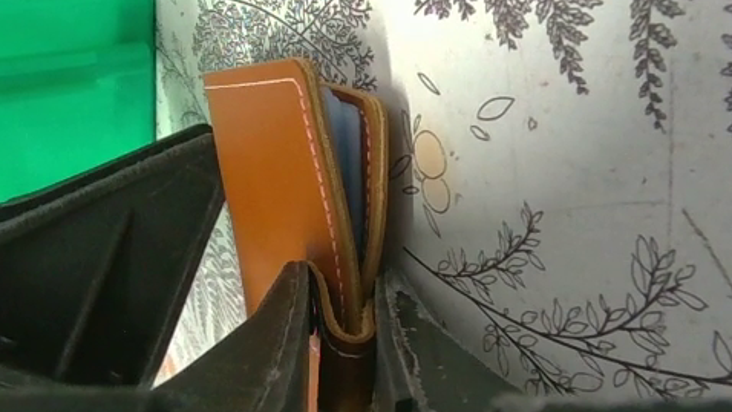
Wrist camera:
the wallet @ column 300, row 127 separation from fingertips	0.037 m.
